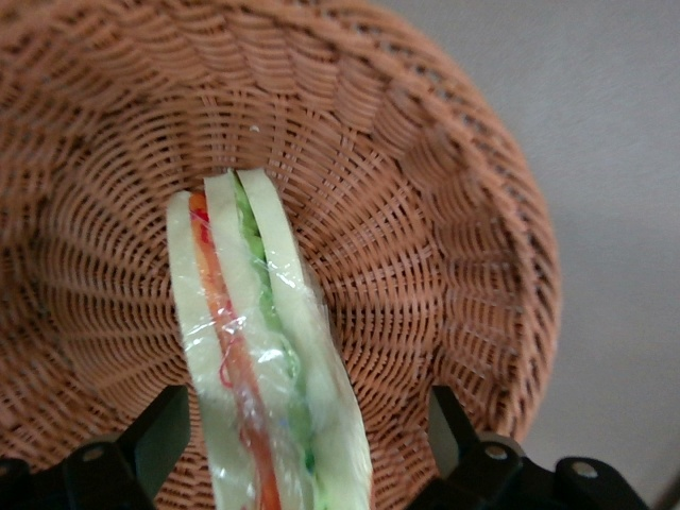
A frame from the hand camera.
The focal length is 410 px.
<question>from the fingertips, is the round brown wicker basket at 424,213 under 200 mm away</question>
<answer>yes</answer>
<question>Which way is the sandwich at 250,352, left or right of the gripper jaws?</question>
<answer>From what I can see, left.</answer>
